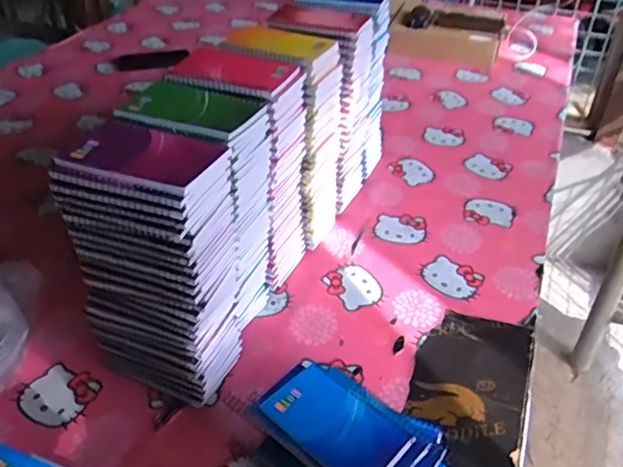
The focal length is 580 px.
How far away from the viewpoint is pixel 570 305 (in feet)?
7.227

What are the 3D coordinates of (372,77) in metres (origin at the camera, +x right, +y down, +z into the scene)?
(0.096, -0.245, 0.914)

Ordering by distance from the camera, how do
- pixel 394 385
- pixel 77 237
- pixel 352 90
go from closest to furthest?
pixel 77 237 < pixel 394 385 < pixel 352 90

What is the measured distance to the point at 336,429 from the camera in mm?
567

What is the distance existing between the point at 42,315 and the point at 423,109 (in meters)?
0.850

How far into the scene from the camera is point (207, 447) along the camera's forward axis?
0.608 m

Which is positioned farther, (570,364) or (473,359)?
(570,364)

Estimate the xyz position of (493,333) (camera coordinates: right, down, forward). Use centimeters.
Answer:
(23.5, 13.0, 75.1)

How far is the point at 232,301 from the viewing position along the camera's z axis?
2.184 ft

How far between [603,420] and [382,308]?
53.09 inches

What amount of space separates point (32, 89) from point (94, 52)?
0.255 metres

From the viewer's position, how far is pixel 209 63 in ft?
2.198

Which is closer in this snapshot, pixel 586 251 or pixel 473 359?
pixel 473 359

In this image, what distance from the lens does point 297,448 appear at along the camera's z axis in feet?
1.837

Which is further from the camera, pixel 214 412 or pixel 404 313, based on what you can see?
pixel 404 313

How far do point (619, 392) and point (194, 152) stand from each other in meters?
1.803

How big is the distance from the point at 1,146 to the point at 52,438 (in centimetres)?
69.9

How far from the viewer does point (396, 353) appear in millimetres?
706

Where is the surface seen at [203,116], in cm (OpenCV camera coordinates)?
(-11.1, -12.1, 60.6)

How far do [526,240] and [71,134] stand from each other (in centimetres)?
85.6

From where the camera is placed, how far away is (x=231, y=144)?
0.553 m

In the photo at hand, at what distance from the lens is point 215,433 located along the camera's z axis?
24.40 inches

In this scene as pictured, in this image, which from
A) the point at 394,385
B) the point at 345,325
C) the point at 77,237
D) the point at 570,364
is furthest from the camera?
the point at 570,364
